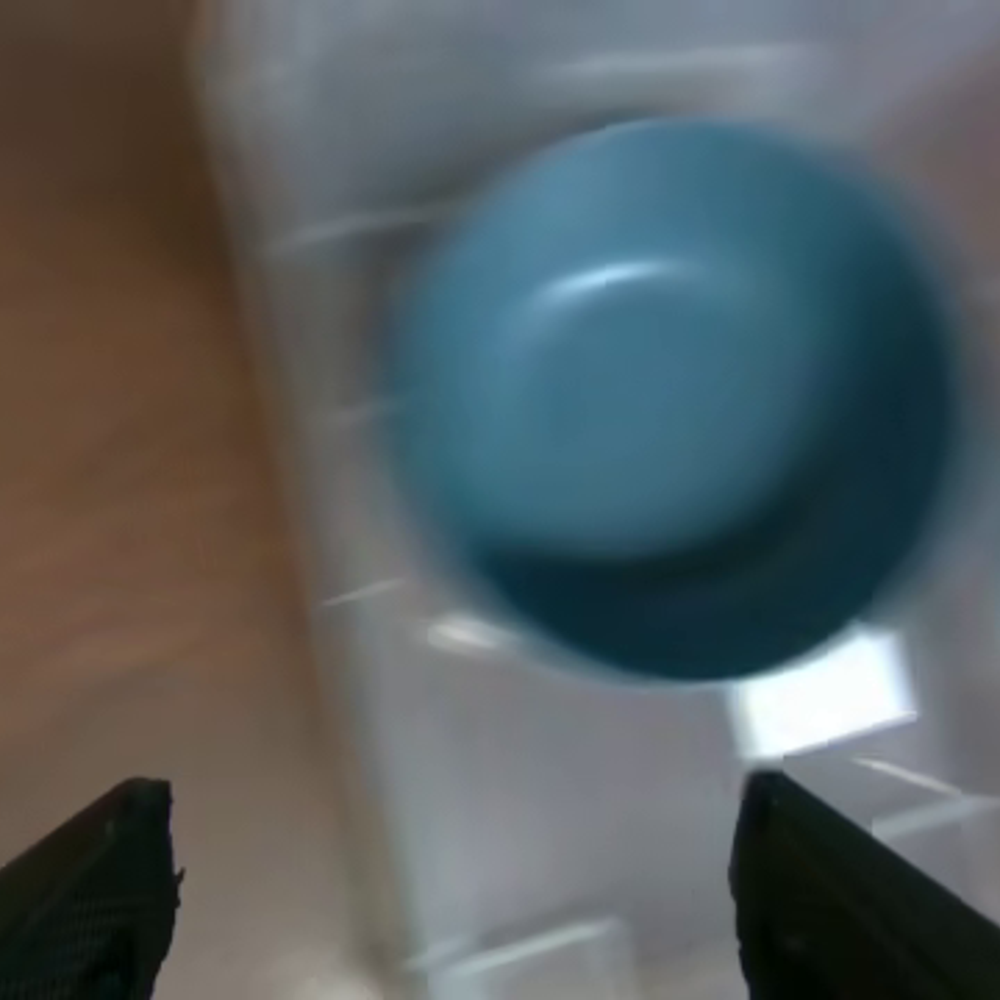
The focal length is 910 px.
Ignoring left-right and up-down, how far ahead of the fingers along the gripper's axis is the blue bowl at x=679, y=370? (in centimeters) Format: JSON
=> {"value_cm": 25.0}
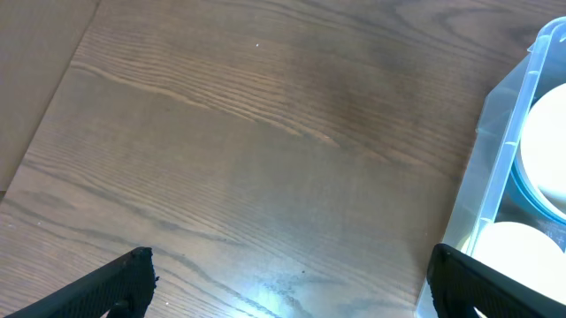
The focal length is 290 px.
Ignoring left-right and up-down, how far ahead of the fingers along the gripper's axis is the container at x=492, y=200? (in centimeters) Format: JSON
=> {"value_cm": 15.0}
